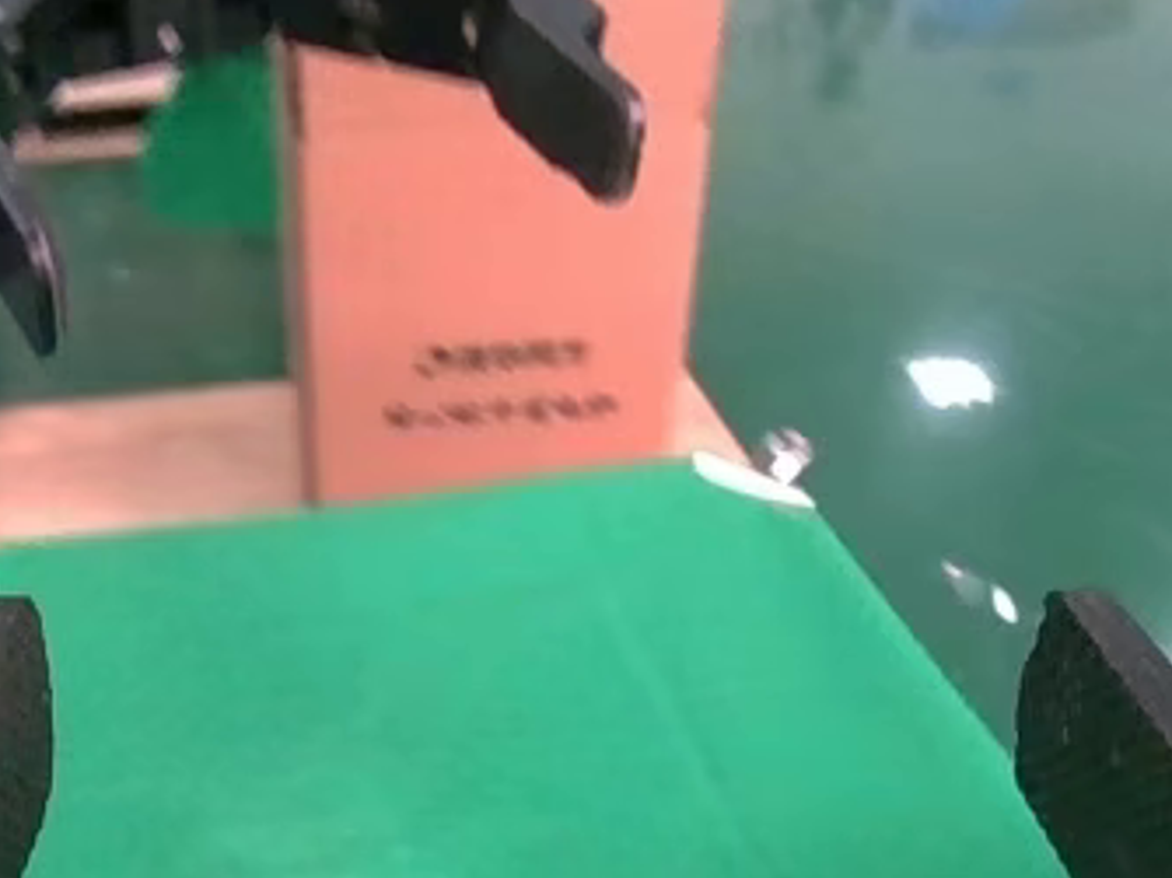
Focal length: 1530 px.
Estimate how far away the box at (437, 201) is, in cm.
149.4
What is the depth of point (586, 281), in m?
1.524
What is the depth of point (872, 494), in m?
2.065
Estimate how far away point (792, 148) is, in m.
2.996
